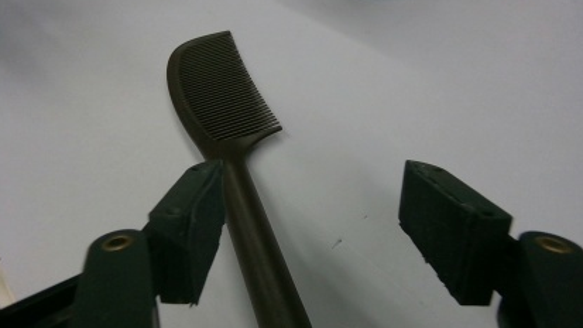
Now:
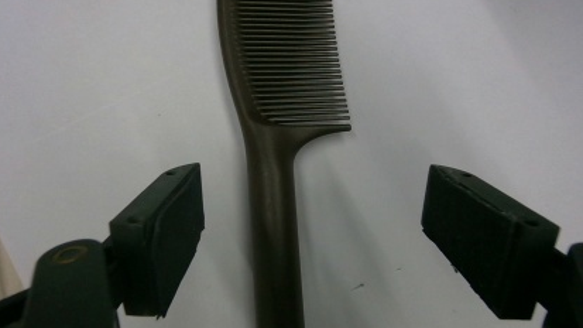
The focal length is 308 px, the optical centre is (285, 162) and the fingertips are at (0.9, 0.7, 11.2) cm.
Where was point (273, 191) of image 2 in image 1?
[232, 187]
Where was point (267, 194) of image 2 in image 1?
[228, 190]
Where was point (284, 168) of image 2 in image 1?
[239, 168]
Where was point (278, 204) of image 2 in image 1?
[239, 196]
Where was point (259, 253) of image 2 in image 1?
[235, 238]
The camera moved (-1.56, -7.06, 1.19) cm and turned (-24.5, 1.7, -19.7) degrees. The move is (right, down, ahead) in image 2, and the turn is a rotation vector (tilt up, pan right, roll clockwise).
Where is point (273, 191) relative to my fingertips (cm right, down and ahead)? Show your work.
Match in image 1: (232, 187)
Lens distortion: small
Corrected for the turn = (232, 187) rotated by (24.5, -1.7, 19.7) degrees = (237, 30)
Shift in y = 30 - 191 = -161 px
Pixels from centre = 30 - 162 = -132 px
Depth = (focal length * move down - pixels from centre * move ahead) / shift = (308 * (-7.06) - (-132) * 1.19) / (-161) = (-2174.48 - (-157.08)) / (-161) = -2017.4 / (-161) = 12.5 cm
Right of the camera = (x - centre x) * depth / focal length = (273 - 285) * 12.5 / 308 = -0.5 cm
Down from the camera = (y - centre y) * depth / focal length = (191 - 162) * 12.5 / 308 = 1.2 cm
From the fingertips = (right, down, depth) - fingertips = (-0.5, 1.2, 12.5) - (0.9, 0.7, 11.2) = (-1.4, 0.5, 1.3) cm
Between the fingers? maybe
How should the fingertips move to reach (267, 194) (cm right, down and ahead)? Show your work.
Match in image 1: (228, 190)
Lens distortion: small
Corrected for the turn = (228, 190) rotated by (24.5, -1.7, 19.7) degrees = (232, 32)
Shift in y = 32 - 194 = -162 px
Pixels from centre = 32 - 162 = -130 px
Depth = (focal length * move down - pixels from centre * move ahead) / shift = (308 * (-7.06) - (-130) * 1.19) / (-162) = (-2174.48 - (-154.7)) / (-162) = -2019.78 / (-162) = 12.5 cm
Right of the camera = (x - centre x) * depth / focal length = (267 - 285) * 12.5 / 308 = -0.7 cm
Down from the camera = (y - centre y) * depth / focal length = (194 - 162) * 12.5 / 308 = 1.3 cm
From the fingertips = (right, down, depth) - fingertips = (-0.7, 1.3, 12.5) - (0.9, 0.7, 11.2) = (-1.6, 0.6, 1.3) cm
Between the fingers? maybe
